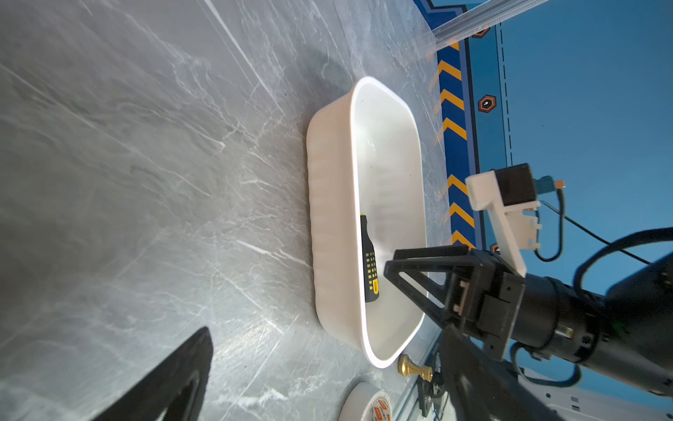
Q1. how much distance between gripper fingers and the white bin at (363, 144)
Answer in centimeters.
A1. 26.0 centimeters.

